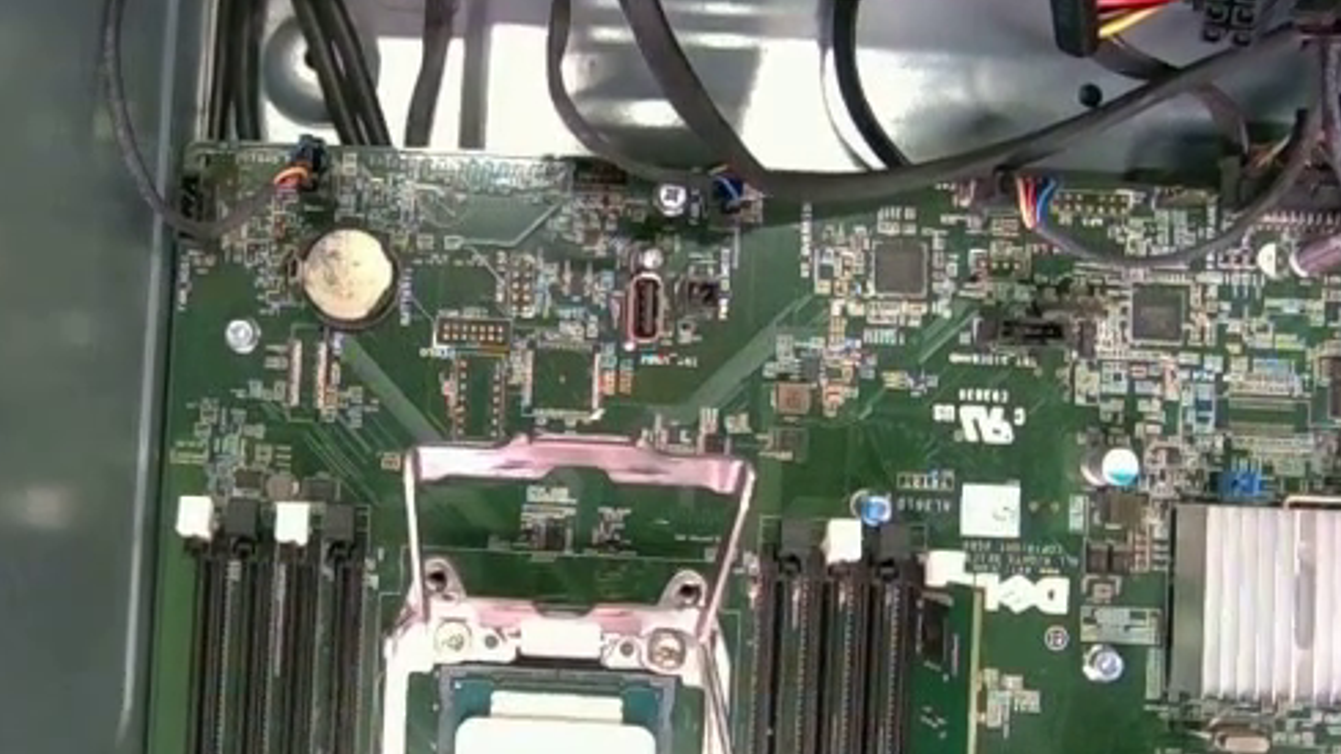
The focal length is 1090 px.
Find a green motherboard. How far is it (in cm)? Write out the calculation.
Position in the image: (933, 434)
Opposite edges: (157, 588), (1174, 623)
Span in the image = sqrt((1174 - 157)**2 + (623 - 588)**2) = 1018 px
Actual span ~ 22.6 cm
Depth = focal length * actual span / span in the image = 1090 * 22.6 / 1018 = 24.2 cm
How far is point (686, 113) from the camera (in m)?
0.20
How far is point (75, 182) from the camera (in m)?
0.20
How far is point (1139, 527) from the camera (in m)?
0.24
